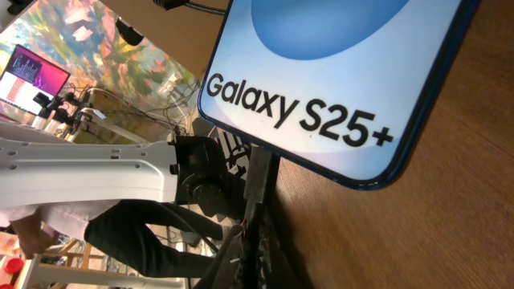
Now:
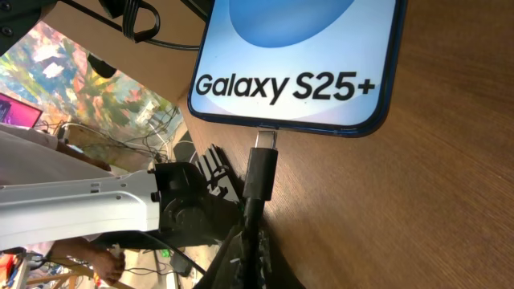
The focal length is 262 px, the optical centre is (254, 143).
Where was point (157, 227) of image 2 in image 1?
[173, 199]
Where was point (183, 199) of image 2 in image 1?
[202, 174]
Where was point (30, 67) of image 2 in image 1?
[61, 29]
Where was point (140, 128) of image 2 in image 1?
[161, 99]
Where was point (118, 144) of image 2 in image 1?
[139, 113]
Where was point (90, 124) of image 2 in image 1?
[114, 91]
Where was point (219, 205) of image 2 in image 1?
[236, 184]
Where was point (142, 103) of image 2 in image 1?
[165, 74]
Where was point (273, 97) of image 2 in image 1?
moved
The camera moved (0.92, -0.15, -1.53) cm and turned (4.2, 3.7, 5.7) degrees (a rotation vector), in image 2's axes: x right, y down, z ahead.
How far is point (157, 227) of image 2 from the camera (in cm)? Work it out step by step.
Same point in image 1: (173, 199)
Lens distortion: small
Corrected for the turn = (173, 199) rotated by (-4.2, -3.7, -5.7) degrees = (159, 230)
Parallax in y = 230 - 227 = 3 px, too small to triangulate
Depth: about 32.2 cm
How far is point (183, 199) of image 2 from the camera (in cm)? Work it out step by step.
Same point in image 1: (202, 174)
Lens distortion: small
Corrected for the turn = (202, 174) rotated by (-4.2, -3.7, -5.7) degrees = (188, 200)
Parallax in x = 188 - 183 = 5 px, too small to triangulate
Depth: about 31.9 cm
